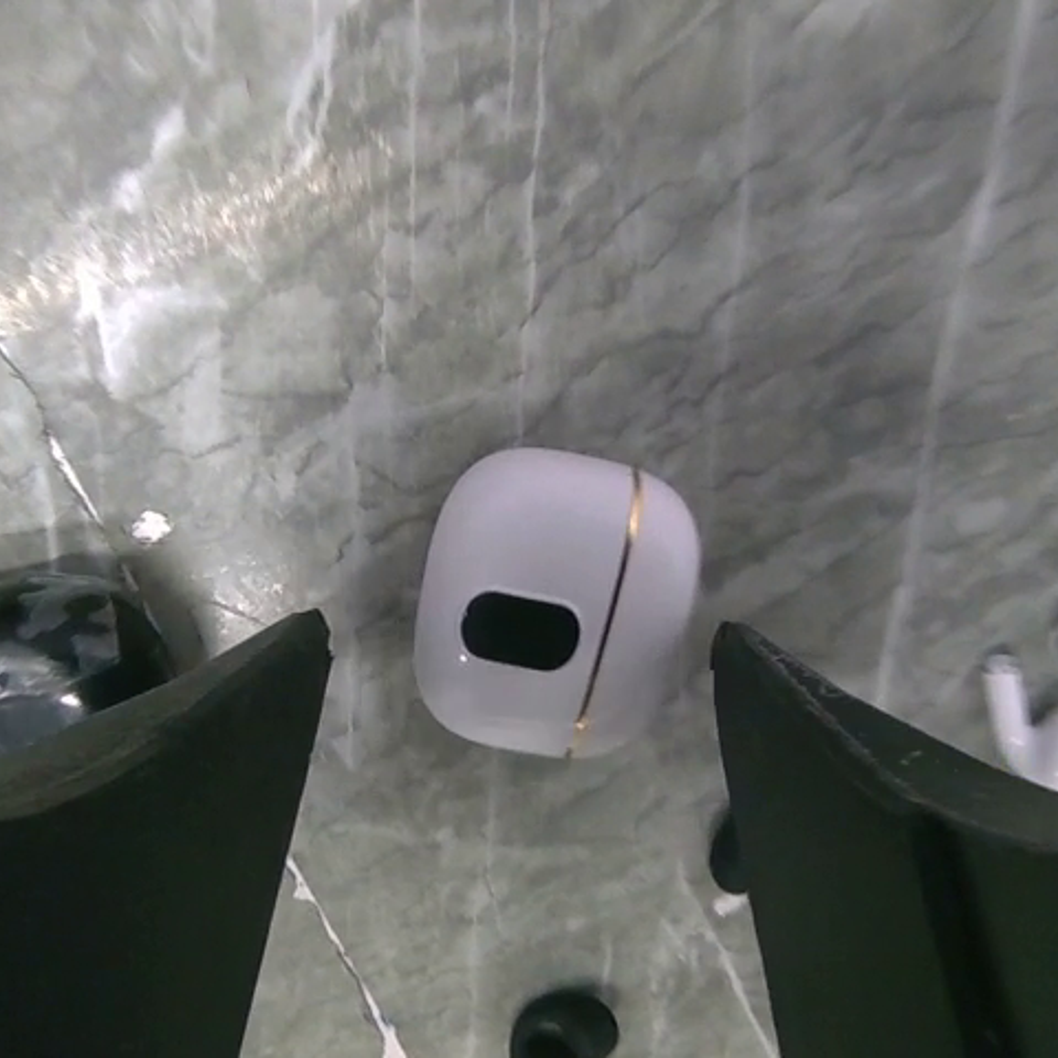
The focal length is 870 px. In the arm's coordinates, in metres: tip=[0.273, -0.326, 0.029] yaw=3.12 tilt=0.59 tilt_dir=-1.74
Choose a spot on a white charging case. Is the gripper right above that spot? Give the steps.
White charging case: pixel (558, 596)
Spot straight below the gripper: (518, 637)
Error right in the picture ≈ 0.006 m
Error up in the picture ≈ 0.011 m
Picture right, in the arm's axes = (cos(yaw), sin(yaw)) = (cos(3.12), sin(3.12)) = (-1.000, 0.022)
Picture up, in the arm's axes = (-sin(yaw), cos(yaw)) = (-0.022, -1.000)
Move = error right × picture right + error up × picture up = 0.006 × (-1.000, 0.022) + 0.011 × (-0.022, -1.000) = (-0.006, -0.011) m
Goal = tip + move = (0.273, -0.326) + (-0.006, -0.011) = (0.267, -0.337) m
Length of the move = √((-0.006)² + (-0.011)²) = 0.013 m
Lined up (within 0.02 m)? 0.013 < 0.02, so yes
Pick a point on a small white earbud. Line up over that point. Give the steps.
Small white earbud: pixel (1056, 750)
Spot straight below the gripper: (518, 637)
Error right in the picture ≈ 0.106 m
Error up in the picture ≈ -0.029 m
Picture right, in the arm's axes = (cos(yaw), sin(yaw)) = (cos(3.12), sin(3.12)) = (-1.000, 0.022)
Picture up, in the arm's axes = (-sin(yaw), cos(yaw)) = (-0.022, -1.000)
Move = error right × picture right + error up × picture up = 0.106 × (-1.000, 0.022) + (-0.029) × (-0.022, -1.000) = (-0.105, 0.031) m
Goal = tip + move = (0.273, -0.326) + (-0.105, 0.031) = (0.168, -0.295) m
Length of the move = √((-0.105)² + 0.031²) = 0.109 m
Lined up to begin with (within 0.02 m)? 0.109 ≥ 0.02, so no
